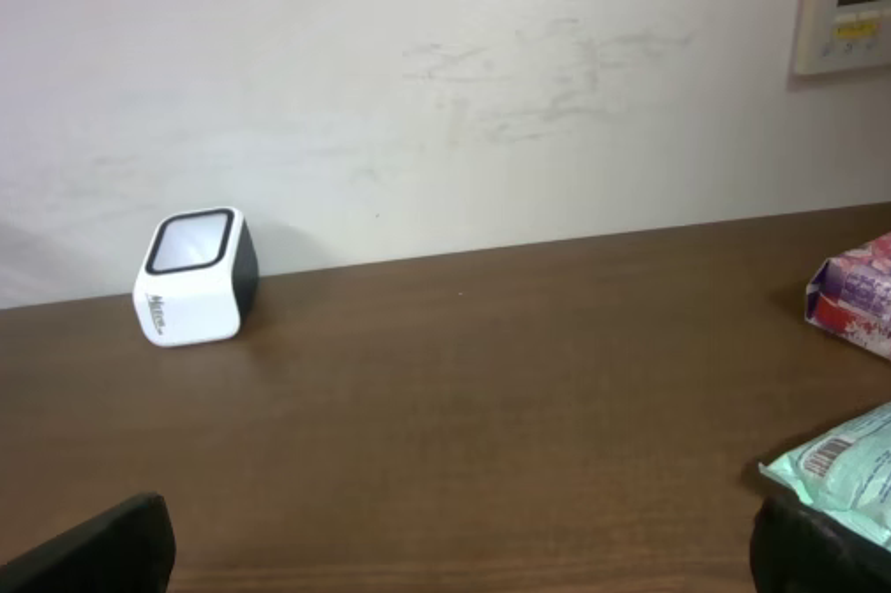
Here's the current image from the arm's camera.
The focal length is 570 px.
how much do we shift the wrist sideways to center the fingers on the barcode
About 0.186 metres right, I think.
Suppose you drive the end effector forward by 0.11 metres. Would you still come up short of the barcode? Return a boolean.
True
